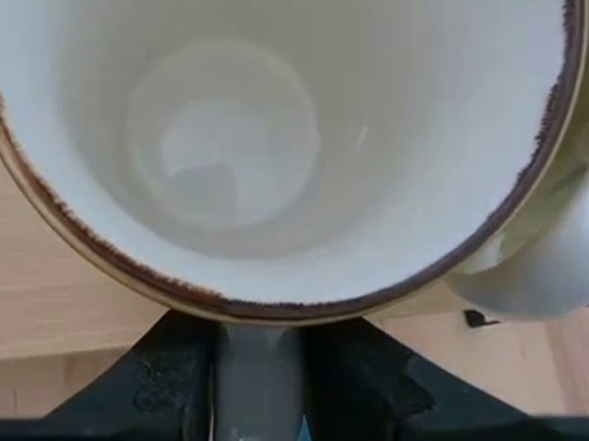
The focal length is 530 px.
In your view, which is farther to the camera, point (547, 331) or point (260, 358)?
point (547, 331)

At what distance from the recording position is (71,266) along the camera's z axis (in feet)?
0.61

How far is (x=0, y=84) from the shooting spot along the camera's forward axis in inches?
2.71

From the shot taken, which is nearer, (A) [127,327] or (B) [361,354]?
(B) [361,354]

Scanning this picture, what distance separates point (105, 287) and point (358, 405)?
13.5 cm

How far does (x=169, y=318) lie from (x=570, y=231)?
0.228ft

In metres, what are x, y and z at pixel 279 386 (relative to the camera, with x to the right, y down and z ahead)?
(-0.003, 0.028, 0.091)

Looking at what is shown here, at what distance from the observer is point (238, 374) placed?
89mm

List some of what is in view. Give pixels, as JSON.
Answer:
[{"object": "cream mug", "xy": [269, 97]}]

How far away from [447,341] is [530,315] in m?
0.25

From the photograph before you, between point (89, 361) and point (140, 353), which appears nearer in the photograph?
point (140, 353)

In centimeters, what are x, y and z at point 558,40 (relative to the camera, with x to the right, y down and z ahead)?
(3.7, -2.6, 8.1)

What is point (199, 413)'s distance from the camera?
0.08 meters

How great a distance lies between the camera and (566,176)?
110 mm

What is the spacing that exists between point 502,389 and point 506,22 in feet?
1.01

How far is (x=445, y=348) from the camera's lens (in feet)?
1.14

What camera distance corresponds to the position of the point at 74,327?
7.06 inches

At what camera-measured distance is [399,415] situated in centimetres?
6.4
